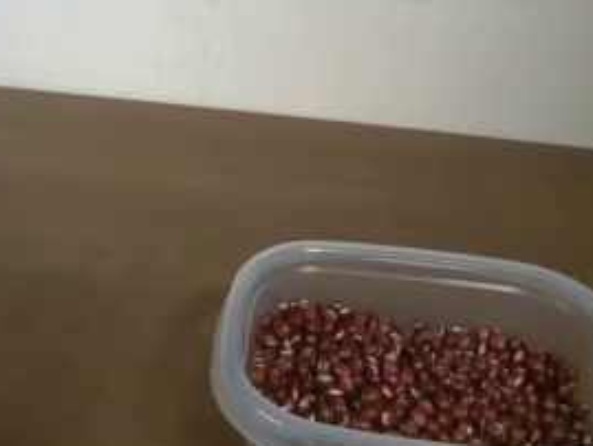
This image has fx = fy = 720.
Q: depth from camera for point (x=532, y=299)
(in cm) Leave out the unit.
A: 31.5
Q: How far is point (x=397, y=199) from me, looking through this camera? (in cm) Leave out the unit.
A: 51.5
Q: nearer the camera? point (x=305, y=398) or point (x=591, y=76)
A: point (x=305, y=398)
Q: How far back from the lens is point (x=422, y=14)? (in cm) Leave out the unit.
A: 57.7
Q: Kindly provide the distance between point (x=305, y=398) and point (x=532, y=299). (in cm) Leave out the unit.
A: 11.5
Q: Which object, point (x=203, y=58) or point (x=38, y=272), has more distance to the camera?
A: point (x=203, y=58)
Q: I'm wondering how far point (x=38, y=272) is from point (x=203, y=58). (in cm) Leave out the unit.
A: 26.9
